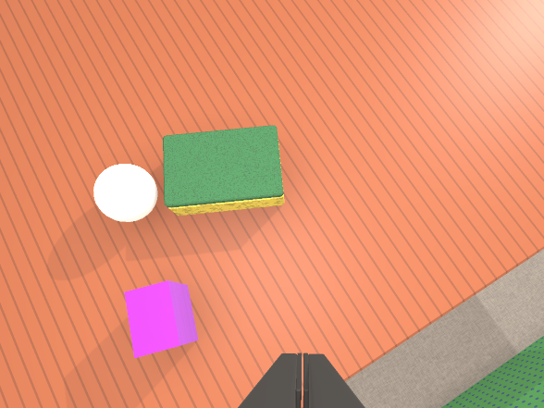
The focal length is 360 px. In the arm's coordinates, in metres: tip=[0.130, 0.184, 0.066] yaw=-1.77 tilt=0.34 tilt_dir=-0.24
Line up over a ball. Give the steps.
Ball: at (125, 192)
Going straight down, the gripper lands at: (300, 343)
Offset right in the picture ≈ -0.122 m
Offset up in the picture ≈ 0.099 m
Picture right, in the arm's axes = (cos(yaw), sin(yaw)) = (cos(-1.77), sin(-1.77)) = (-0.198, -0.980)
Picture up, in the arm's axes = (-sin(yaw), cos(yaw)) = (0.980, -0.198)
Move = offset right · picture right + offset up · picture up = -0.122 · (-0.198, -0.980) + 0.099 · (0.980, -0.198) = (0.121, 0.100) m
Goal = tip + move = (0.130, 0.184) + (0.121, 0.100) = (0.251, 0.284) m
Length of the move = √(0.121² + 0.100²) = 0.157 m
Lined up before the move (within 0.02 m)? 0.157 ≥ 0.02, so no
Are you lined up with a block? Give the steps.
Block: at (160, 317)
Going straight down, the gripper lands at: (300, 343)
Offset right in the picture ≈ -0.088 m
Offset up in the picture ≈ 0.017 m
Picture right, in the arm's axes = (cos(yaw), sin(yaw)) = (cos(-1.77), sin(-1.77)) = (-0.198, -0.980)
Picture up, in the arm's axes = (-sin(yaw), cos(yaw)) = (0.980, -0.198)
Move = offset right · picture right + offset up · picture up = -0.088 · (-0.198, -0.980) + 0.017 · (0.980, -0.198) = (0.034, 0.083) m
Goal = tip + move = (0.130, 0.184) + (0.034, 0.083) = (0.164, 0.267) m
Length of the move = √(0.034² + 0.083²) = 0.090 m
Lined up (within 0.02 m)? 0.090 ≥ 0.02, so no
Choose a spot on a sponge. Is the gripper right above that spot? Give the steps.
Sponge: at (222, 170)
Going straight down, the gripper lands at: (300, 343)
Offset right in the picture ≈ -0.059 m
Offset up in the picture ≈ 0.121 m
Picture right, in the arm's axes = (cos(yaw), sin(yaw)) = (cos(-1.77), sin(-1.77)) = (-0.198, -0.980)
Picture up, in the arm's axes = (-sin(yaw), cos(yaw)) = (0.980, -0.198)
Move = offset right · picture right + offset up · picture up = -0.059 · (-0.198, -0.980) + 0.121 · (0.980, -0.198) = (0.130, 0.034) m
Goal = tip + move = (0.130, 0.184) + (0.130, 0.034) = (0.260, 0.218) m
Length of the move = √(0.130² + 0.034²) = 0.134 m
Lined up (within 0.02 m)? 0.134 ≥ 0.02, so no
